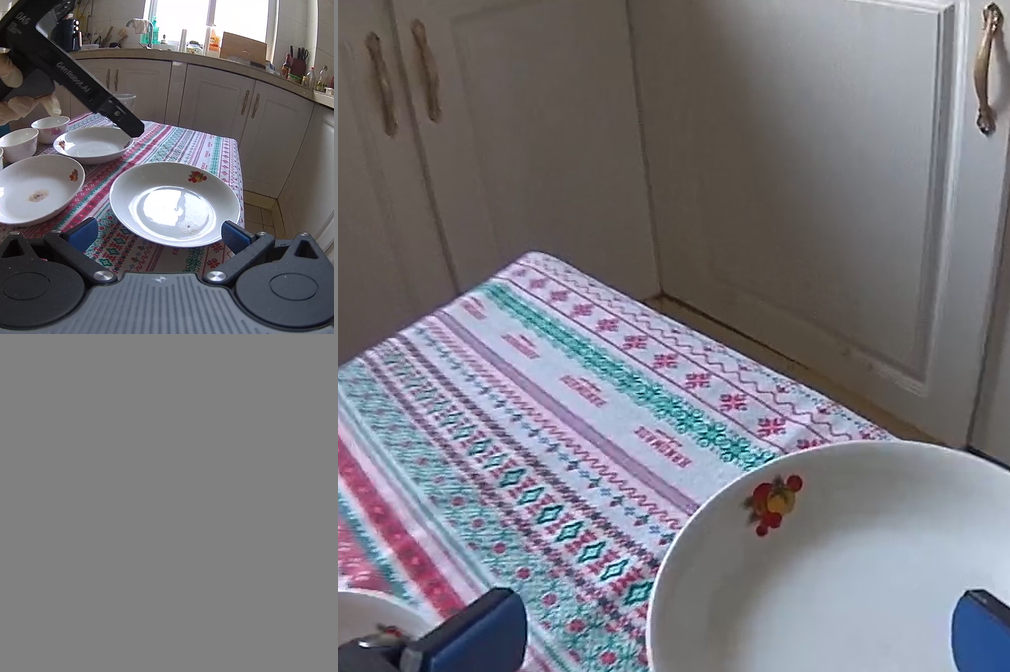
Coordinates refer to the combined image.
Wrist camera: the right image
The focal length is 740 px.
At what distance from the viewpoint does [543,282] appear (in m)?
0.537

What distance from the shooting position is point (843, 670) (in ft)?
0.863

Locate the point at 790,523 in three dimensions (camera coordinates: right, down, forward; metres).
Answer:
(0.051, 0.083, 0.317)

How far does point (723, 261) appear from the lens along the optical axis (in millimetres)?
1201

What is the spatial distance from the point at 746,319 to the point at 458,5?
679 mm

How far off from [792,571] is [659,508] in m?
0.075

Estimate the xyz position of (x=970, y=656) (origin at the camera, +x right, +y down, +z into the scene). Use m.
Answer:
(0.056, 0.060, 0.121)

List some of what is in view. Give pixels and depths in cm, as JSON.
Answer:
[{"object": "table", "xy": [553, 432], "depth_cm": 40.6}]

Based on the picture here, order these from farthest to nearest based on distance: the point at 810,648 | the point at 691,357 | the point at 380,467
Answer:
the point at 691,357 > the point at 380,467 > the point at 810,648

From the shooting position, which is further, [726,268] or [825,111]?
[726,268]

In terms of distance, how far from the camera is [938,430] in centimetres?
98.8

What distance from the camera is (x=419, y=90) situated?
91.5cm

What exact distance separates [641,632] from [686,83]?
3.028 ft

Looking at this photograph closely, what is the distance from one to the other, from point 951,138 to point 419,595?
70.3 cm

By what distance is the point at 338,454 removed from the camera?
0.414 meters

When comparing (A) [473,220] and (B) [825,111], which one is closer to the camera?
(B) [825,111]

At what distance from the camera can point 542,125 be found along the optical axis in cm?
106.6

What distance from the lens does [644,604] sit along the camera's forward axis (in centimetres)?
30.6
